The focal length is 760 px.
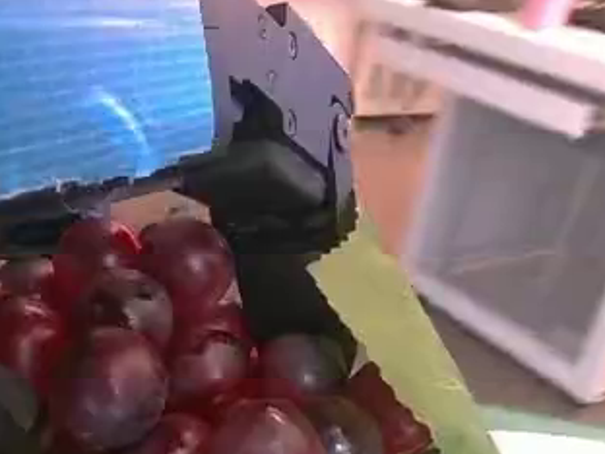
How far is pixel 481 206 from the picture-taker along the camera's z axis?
6.746 ft

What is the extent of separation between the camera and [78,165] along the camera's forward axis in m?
0.070

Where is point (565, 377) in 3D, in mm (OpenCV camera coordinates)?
(627, 363, 1858)

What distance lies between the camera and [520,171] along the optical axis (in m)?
1.946

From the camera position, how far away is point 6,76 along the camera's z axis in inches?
2.49

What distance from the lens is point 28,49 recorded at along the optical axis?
6.5 centimetres

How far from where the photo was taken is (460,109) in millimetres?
2064

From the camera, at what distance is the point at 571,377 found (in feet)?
6.055

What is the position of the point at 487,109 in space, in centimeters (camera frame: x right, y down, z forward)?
(45.7, -28.7, 200.2)

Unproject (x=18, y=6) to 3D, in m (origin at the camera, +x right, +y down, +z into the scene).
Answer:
(-0.024, -0.018, 0.064)

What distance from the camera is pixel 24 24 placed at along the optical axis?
0.065 m

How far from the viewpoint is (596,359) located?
1.799 metres
